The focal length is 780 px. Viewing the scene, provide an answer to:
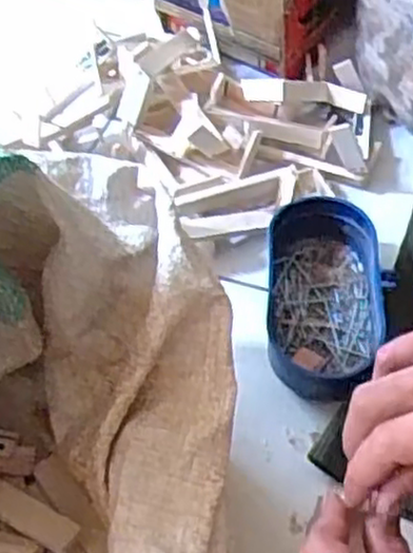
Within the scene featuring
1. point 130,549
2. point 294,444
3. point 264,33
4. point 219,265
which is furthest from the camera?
point 264,33

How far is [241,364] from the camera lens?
572 mm

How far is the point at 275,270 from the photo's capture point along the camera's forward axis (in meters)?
0.610

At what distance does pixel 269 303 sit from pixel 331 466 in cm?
12.9

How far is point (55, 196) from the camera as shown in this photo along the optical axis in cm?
38.1

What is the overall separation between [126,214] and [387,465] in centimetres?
20.8

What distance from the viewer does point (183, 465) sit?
0.409 metres

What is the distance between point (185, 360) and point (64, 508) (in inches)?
6.01

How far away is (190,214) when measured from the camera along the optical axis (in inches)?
24.99

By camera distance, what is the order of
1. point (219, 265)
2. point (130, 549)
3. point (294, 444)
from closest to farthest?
1. point (130, 549)
2. point (294, 444)
3. point (219, 265)

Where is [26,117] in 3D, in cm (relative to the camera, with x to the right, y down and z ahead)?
(-16.0, -14.2, 69.0)

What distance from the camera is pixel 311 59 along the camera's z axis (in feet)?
2.440

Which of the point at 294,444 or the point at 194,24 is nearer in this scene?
the point at 294,444

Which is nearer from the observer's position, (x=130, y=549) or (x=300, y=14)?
(x=130, y=549)

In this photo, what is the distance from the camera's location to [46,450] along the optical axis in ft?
1.757

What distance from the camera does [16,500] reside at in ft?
1.625

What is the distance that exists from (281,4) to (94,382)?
0.364 metres

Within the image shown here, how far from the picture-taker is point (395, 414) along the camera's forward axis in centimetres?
37.0

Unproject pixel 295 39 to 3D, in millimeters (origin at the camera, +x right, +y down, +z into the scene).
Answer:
(82, -217, 694)

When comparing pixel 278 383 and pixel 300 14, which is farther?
pixel 300 14

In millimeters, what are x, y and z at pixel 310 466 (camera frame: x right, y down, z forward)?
(69, 124, 530)

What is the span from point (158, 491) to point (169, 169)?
1.070ft

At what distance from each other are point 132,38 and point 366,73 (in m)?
0.246
